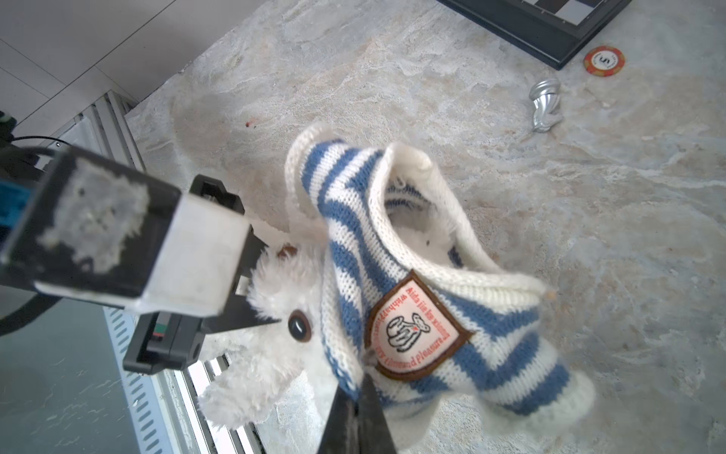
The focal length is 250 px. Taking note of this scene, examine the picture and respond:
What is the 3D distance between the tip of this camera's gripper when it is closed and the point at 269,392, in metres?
0.10

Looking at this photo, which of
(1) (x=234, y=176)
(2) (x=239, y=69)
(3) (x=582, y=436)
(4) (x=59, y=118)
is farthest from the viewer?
(4) (x=59, y=118)

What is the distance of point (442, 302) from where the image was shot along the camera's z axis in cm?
9.7

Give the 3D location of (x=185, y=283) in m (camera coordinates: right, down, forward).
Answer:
(-0.044, 0.010, 0.069)

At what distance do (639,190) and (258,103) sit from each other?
19.66 inches

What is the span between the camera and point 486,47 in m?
0.35

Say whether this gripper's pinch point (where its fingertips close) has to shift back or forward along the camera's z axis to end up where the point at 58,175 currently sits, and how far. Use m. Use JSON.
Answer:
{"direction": "back", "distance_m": 0.038}

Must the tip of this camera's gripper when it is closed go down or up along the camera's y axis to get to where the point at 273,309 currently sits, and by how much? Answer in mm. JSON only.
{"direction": "up", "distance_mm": 18}

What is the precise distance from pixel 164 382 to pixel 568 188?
20.71 inches

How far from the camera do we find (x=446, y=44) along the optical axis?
0.36 m

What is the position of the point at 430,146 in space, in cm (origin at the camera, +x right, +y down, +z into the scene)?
(10.4, -11.8, 33.0)

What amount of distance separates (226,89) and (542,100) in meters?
0.46

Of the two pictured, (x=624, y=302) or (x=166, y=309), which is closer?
(x=166, y=309)

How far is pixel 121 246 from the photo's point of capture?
0.201ft

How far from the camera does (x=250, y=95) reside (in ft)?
1.37

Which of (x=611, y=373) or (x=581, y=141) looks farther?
(x=581, y=141)

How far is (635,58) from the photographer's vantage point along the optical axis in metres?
0.30

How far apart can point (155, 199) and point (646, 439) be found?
38.4cm

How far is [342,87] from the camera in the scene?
38.3 cm

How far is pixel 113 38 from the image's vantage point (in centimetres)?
44.7

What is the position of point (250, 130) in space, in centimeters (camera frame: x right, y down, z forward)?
(-15.6, -16.7, 40.0)

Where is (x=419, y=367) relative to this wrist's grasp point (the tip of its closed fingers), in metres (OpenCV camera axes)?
(0.027, -0.007, 0.002)

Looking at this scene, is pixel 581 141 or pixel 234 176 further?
pixel 234 176

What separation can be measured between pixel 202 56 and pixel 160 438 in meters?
0.56

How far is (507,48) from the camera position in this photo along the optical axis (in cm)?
34.1

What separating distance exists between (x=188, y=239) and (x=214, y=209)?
0.034 ft

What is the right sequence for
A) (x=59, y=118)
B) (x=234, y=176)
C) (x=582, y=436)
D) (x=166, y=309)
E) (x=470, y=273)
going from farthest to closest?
(x=59, y=118) > (x=234, y=176) > (x=582, y=436) > (x=470, y=273) > (x=166, y=309)
